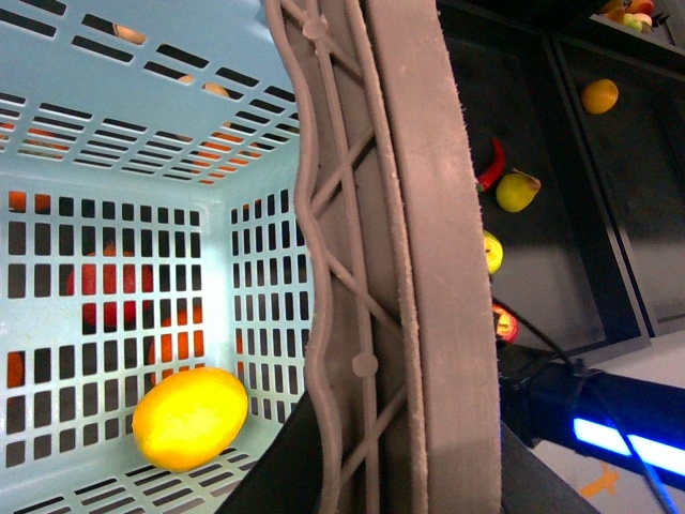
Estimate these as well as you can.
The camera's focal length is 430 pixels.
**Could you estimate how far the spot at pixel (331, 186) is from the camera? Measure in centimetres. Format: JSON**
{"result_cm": 8}

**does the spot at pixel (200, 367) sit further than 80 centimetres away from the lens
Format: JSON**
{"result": false}

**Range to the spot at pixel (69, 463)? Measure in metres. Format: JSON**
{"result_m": 0.27}

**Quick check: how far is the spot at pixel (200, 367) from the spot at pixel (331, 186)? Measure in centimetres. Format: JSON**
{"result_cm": 27}

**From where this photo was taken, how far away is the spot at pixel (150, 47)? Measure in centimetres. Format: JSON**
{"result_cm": 18}

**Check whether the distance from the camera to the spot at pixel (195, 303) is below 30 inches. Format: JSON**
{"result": true}

